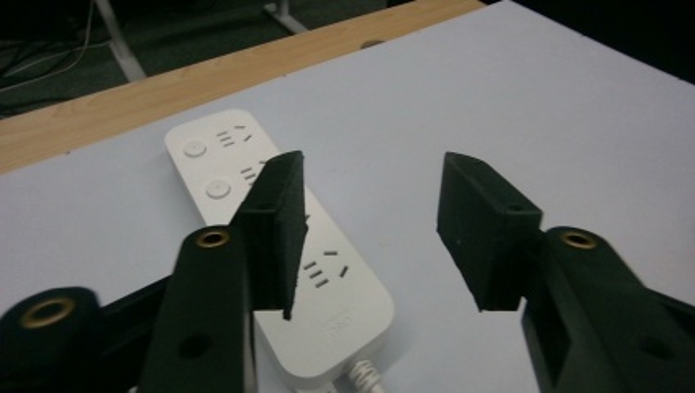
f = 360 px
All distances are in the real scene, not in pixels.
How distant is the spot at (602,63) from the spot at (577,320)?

51.7 cm.

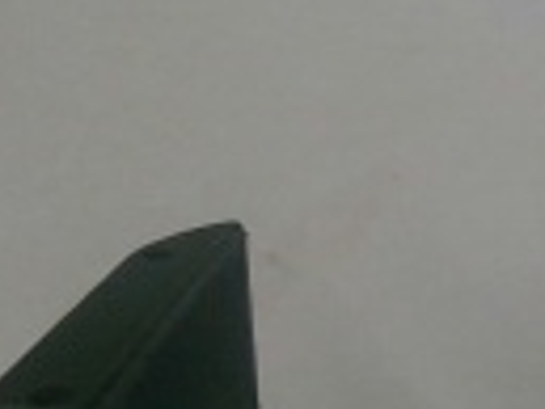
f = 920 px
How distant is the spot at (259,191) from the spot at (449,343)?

5.5 cm.

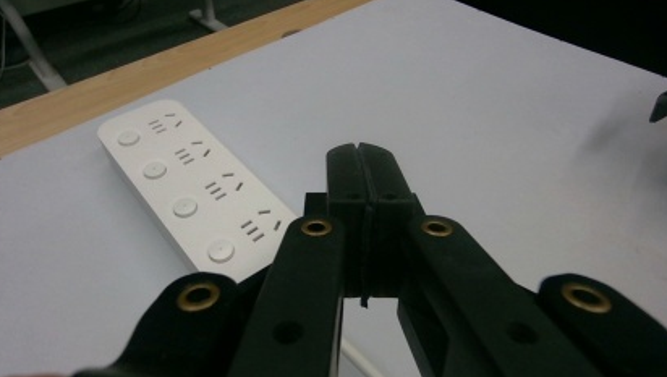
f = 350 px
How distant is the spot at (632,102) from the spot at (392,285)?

46.7 cm.

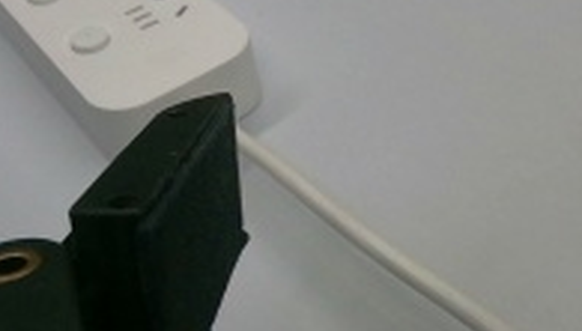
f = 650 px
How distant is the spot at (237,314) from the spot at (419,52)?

14.9 cm.

